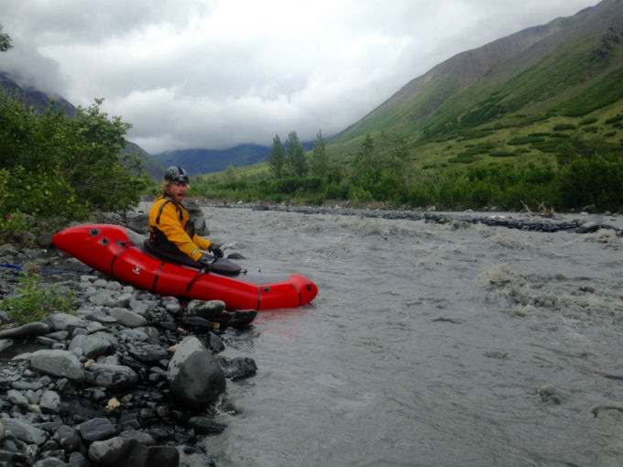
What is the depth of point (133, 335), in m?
5.170
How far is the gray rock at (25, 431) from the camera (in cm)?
295.5
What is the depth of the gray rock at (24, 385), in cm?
357.0
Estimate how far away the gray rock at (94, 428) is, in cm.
325.0
